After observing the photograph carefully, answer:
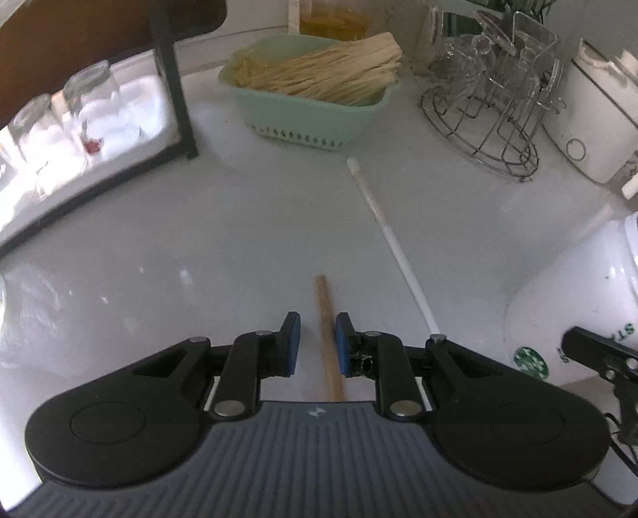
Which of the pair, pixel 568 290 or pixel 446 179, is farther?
pixel 446 179

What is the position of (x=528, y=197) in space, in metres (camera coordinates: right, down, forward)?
(0.229, -0.059, 0.263)

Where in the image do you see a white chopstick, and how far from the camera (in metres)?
(388, 235), 0.216 metres

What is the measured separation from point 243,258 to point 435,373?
0.149 meters

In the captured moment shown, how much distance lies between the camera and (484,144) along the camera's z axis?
0.962 feet

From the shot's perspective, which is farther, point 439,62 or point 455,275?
point 439,62

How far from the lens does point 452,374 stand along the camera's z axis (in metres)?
0.071

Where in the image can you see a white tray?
(154,109)

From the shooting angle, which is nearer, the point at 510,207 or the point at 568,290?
the point at 568,290

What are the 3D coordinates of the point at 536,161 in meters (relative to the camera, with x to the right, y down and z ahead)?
(0.285, -0.118, 0.300)

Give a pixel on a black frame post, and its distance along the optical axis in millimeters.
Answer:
(176, 91), 180 millimeters

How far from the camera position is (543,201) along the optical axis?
0.265 m

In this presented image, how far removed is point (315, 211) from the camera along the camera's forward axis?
222 mm

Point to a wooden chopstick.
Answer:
(328,318)

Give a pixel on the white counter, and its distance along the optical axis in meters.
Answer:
[199,247], 0.199 meters

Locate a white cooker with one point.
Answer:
[599,119]

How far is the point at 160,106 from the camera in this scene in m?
0.243

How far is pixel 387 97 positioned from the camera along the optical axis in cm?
20.3

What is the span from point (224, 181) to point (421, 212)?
161mm

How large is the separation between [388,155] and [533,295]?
0.573 ft

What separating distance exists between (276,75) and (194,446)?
0.251 metres

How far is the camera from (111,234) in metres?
0.196

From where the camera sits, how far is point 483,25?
0.200 m
